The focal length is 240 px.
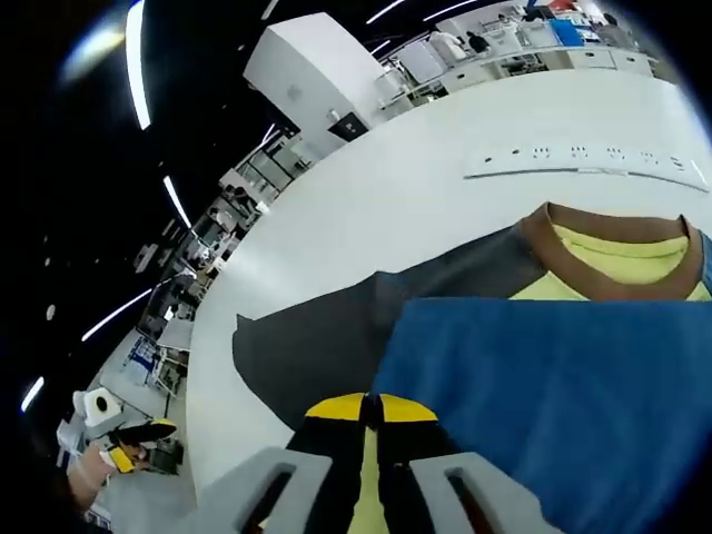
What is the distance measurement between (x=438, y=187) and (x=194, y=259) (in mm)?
5908

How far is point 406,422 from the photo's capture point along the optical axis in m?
0.081

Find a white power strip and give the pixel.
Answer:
(579,161)

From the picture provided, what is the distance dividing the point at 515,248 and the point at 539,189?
0.241 ft

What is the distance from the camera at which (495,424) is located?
77 millimetres

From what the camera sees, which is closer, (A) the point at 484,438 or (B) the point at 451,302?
(A) the point at 484,438

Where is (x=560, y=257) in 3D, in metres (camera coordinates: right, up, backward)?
(0.107, 0.015, -0.098)

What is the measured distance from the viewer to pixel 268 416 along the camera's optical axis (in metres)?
0.179

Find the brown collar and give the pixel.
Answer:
(606,273)

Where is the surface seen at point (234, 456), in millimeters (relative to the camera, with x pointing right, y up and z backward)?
(-143, -185, -170)

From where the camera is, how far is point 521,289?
10.8cm

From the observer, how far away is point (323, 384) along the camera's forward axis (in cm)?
15.9

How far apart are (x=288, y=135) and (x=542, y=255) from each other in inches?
143.30

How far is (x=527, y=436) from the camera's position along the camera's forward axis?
0.064 metres

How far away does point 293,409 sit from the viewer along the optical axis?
0.160m

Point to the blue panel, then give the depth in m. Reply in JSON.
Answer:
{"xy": [545, 389], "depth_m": 0.071}

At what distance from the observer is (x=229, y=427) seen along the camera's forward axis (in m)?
0.206

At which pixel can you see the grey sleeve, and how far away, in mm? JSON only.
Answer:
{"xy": [317, 339], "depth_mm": 197}

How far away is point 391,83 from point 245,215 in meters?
4.434

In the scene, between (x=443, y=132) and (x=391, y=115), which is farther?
(x=391, y=115)

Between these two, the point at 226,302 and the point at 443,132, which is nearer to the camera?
the point at 443,132
